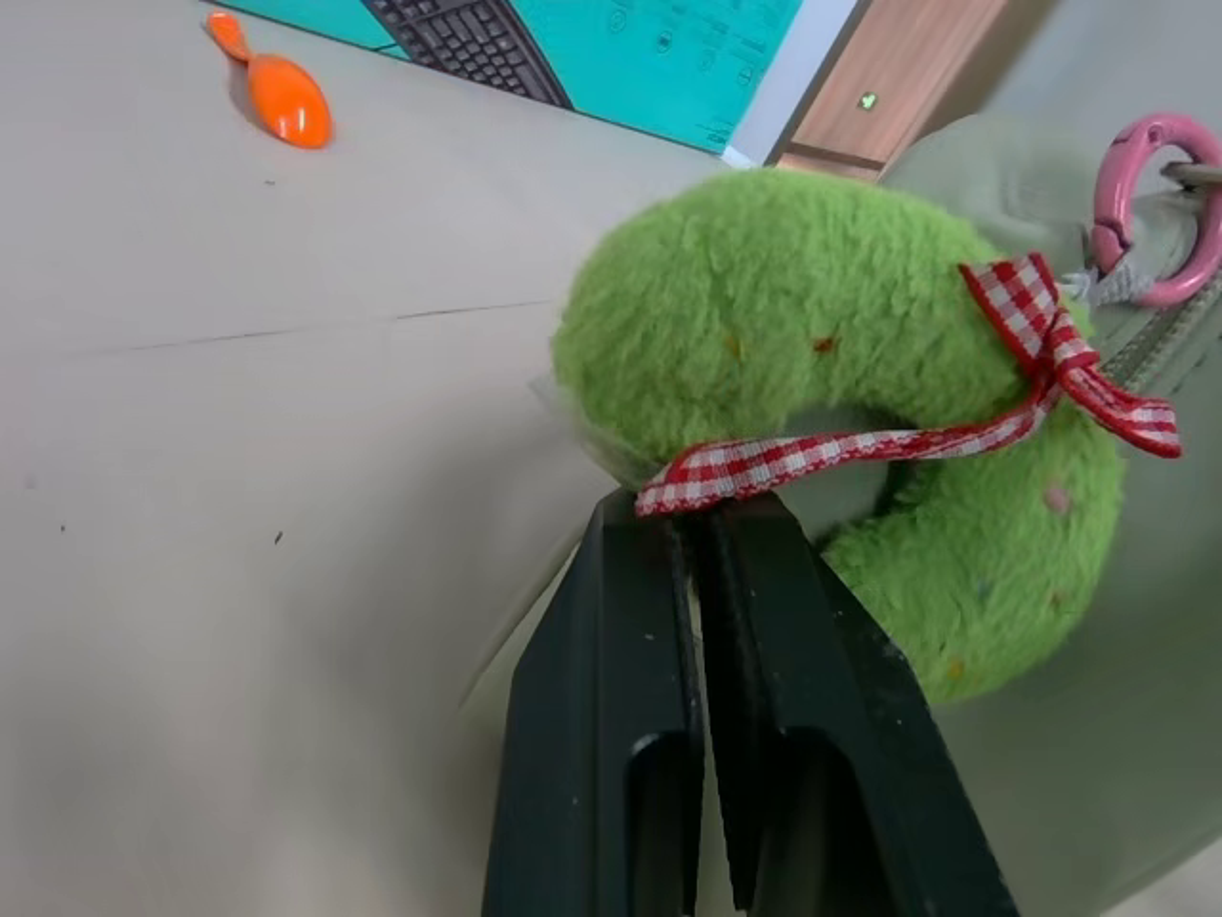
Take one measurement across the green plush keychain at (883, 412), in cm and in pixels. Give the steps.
Real span: about 7.8 cm
Edge pixels: (610, 237), (1105, 555)
Apparent span = sqrt((1105 - 610)^2 + (555 - 237)^2) = 588 px
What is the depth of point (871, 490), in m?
0.10
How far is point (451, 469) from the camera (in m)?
0.24
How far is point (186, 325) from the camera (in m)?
0.23
